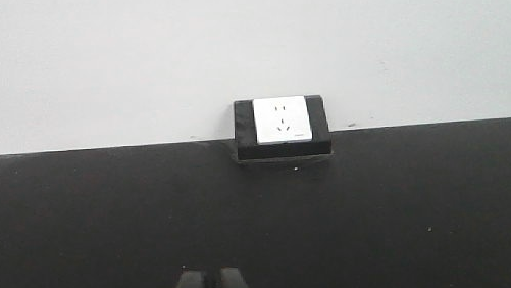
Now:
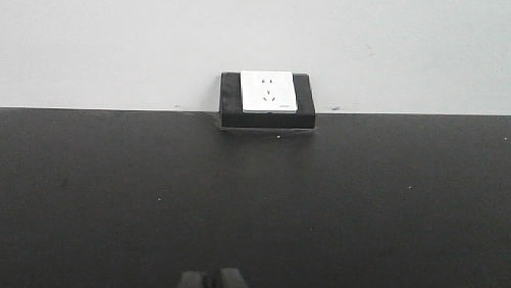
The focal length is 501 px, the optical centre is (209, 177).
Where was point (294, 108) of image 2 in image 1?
[309, 136]
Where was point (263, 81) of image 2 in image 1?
[276, 108]
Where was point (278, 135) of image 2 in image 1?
[295, 166]
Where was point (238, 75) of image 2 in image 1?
[250, 103]
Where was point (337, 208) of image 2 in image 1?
[357, 263]
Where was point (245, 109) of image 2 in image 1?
[260, 142]
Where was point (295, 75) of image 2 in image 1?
[308, 98]
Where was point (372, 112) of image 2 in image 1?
[390, 125]
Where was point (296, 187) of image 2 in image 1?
[315, 237]
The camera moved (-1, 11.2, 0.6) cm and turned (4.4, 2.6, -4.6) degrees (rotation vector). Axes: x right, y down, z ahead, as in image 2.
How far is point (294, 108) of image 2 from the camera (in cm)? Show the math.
In image 1: (309, 136)
Lens distortion: small
With the camera's turn undone = (309, 136) rotated by (-4.4, -2.6, 4.6) degrees = (287, 182)
Disparity in y = 182 - 108 = 74 px
Pixels from centre = 182 - 177 = 5 px
Depth = (focal length * move down - pixels from centre * move ahead) / disparity = (501 * 11.2 - 5 * 0.6) / 74 = (5611.2 - 3) / 74 = 5608.2 / 74 = 75.8 cm
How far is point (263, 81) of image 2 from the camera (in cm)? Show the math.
In image 1: (276, 108)
Lens distortion: small
With the camera's turn undone = (276, 108) rotated by (-4.4, -2.6, 4.6) degrees = (256, 152)
Disparity in y = 152 - 81 = 71 px
Pixels from centre = 152 - 177 = -25 px
Depth = (focal length * move down - pixels from centre * move ahead) / disparity = (501 * 11.2 - (-25) * 0.6) / 71 = (5611.2 - (-15)) / 71 = 5626.2 / 71 = 79.2 cm
